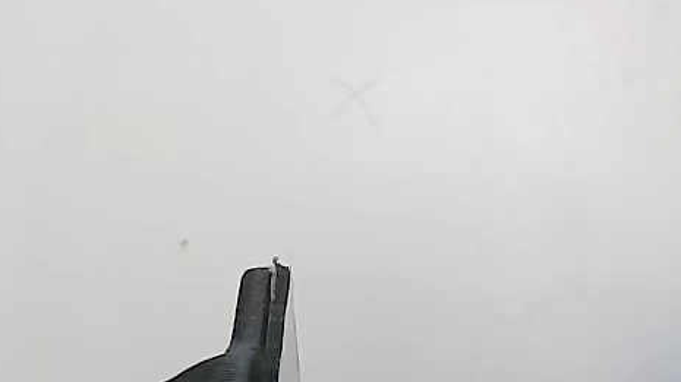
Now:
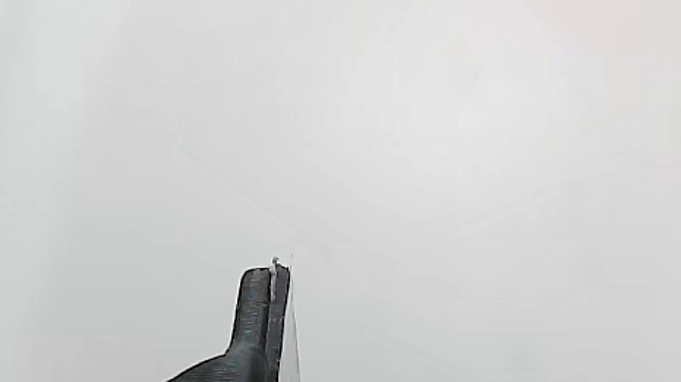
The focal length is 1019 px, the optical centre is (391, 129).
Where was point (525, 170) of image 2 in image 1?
out of view
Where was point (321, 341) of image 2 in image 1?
[324, 143]
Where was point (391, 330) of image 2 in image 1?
[401, 134]
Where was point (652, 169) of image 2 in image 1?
out of view
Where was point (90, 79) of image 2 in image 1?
out of view
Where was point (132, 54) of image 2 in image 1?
out of view
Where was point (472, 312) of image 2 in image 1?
[490, 120]
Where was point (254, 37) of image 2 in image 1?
out of view
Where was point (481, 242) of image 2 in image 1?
[501, 50]
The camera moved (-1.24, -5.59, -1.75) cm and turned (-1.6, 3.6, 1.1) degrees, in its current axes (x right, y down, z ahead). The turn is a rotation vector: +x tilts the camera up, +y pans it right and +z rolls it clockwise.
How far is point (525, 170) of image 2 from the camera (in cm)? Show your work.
In image 1: out of view, so can't triangulate
Depth by eye ≈ 27.3 cm
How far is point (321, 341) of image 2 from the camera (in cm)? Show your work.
In image 1: (324, 143)
Lens distortion: small
With the camera's turn undone = (324, 143) rotated by (1.6, -3.6, -1.1) degrees = (259, 116)
Parallax in y = 116 − 341 = -225 px
Pixels from centre = 116 − 129 = -13 px
Depth = (focal length × move down − pixels from centre × move ahead) ÷ parallax = (1019 × (-5.59) − (-13) × (-1.75)) ÷ (-225) = (-5696.21 − 22.75) ÷ (-225) = -5718.96 ÷ (-225) = 25.4 cm
